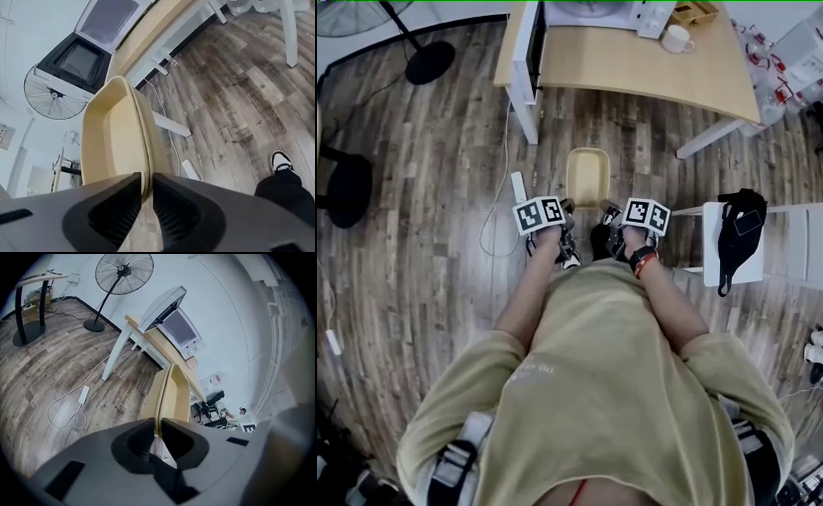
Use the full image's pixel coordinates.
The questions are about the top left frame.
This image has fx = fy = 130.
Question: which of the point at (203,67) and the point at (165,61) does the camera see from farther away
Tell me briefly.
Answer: Farther: the point at (165,61)

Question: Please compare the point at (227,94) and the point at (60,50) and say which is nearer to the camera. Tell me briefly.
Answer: The point at (60,50) is the nearer one.

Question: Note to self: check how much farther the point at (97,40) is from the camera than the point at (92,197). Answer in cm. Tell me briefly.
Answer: 48.0 centimetres farther.

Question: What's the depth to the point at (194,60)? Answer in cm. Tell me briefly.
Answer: It's 126.4 centimetres away.

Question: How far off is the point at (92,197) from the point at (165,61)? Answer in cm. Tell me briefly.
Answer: Approximately 172.9 centimetres.

